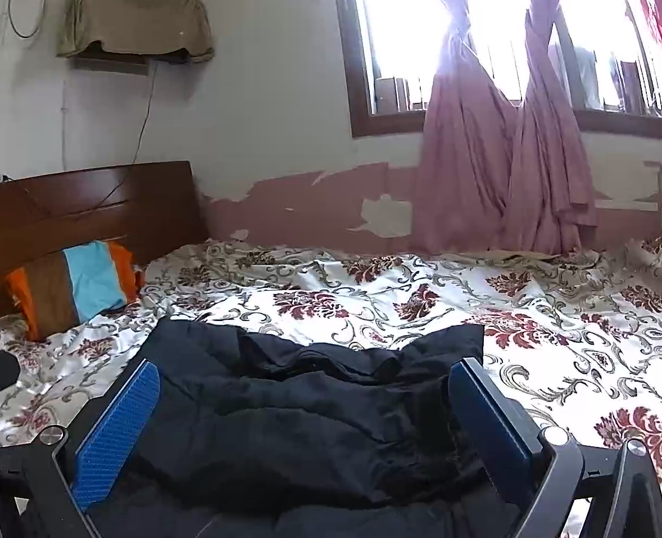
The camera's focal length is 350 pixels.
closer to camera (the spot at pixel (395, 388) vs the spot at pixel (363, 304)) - the spot at pixel (395, 388)
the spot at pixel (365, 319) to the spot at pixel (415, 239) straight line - 64 centimeters
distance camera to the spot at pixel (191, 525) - 23 centimeters
